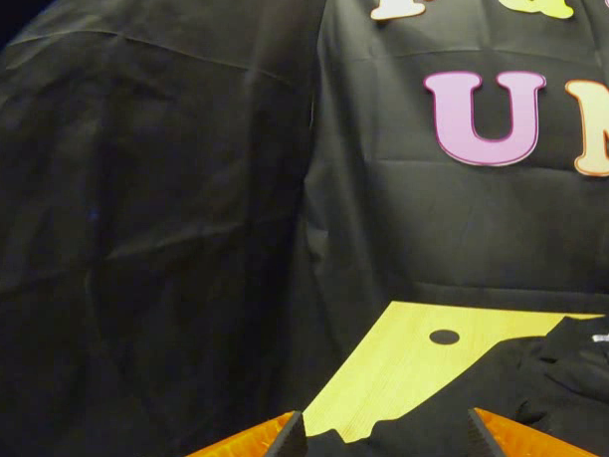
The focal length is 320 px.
Tell me the distance between the spot at pixel column 242, row 274 and the desk near column 389, row 370.
13.5 in
What is the distance between the camera and the desk near column 389, row 370?
14.8 in
Compared with the spot at pixel column 351, row 357, is the spot at pixel column 430, row 112 closer to the camera? (yes/no)
no
I want to know how far the spot at pixel column 312, row 131 is from the camera.
34.3 in
What's the camera's distance to the spot at pixel column 242, row 274?
23.6 in
Can you tell how far the spot at pixel column 595, row 380 is from the camera?
8.4 in
Give me the range from the camera to the spot at pixel column 147, row 423.
13.3 in
